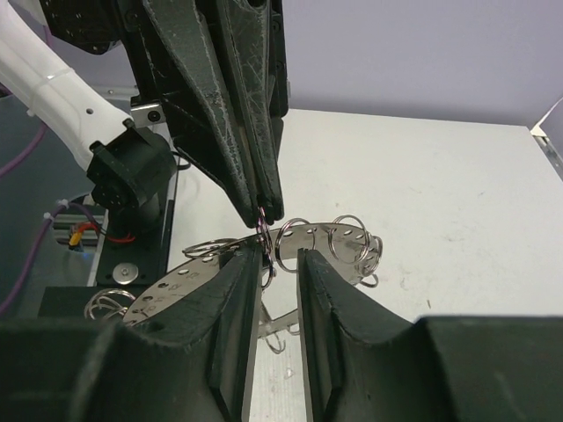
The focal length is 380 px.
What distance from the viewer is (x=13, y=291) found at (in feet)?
1.435

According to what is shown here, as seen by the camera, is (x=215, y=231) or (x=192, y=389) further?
(x=215, y=231)

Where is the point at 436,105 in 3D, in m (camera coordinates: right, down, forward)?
(0.314, -0.214, 0.764)

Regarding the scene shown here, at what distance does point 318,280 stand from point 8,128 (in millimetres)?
660

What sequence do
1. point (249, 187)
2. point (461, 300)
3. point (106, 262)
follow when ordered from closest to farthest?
point (249, 187) → point (106, 262) → point (461, 300)

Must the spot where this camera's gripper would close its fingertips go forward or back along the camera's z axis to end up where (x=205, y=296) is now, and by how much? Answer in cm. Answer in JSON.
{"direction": "back", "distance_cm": 5.4}

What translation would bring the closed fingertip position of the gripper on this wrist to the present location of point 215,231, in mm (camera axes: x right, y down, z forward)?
(-91, 11, 383)

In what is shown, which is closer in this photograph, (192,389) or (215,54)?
(192,389)

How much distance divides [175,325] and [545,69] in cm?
87.2

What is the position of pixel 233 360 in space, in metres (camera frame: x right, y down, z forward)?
(-0.011, 0.034, 0.087)

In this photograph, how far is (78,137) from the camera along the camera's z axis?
0.393 meters

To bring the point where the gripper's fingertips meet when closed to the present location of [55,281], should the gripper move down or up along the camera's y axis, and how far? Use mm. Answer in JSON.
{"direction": "down", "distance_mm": 66}

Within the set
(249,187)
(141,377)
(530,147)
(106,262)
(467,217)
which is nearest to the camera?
(141,377)

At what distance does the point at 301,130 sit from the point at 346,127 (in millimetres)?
90

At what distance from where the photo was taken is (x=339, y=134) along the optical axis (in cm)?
69.6

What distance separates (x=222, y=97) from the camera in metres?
0.133

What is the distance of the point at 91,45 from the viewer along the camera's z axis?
264 mm

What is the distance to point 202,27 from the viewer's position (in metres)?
0.135

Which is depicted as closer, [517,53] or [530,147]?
[517,53]

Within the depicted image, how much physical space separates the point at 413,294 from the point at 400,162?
25.7 cm

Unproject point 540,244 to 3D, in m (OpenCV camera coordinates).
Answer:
(0.422, 0.055, 0.610)

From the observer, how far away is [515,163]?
28.58 inches

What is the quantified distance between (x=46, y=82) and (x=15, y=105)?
1.012 feet

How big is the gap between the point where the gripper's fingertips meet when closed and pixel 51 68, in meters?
0.373

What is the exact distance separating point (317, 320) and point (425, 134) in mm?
715

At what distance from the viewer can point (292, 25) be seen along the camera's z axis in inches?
24.17

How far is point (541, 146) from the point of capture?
2.582ft
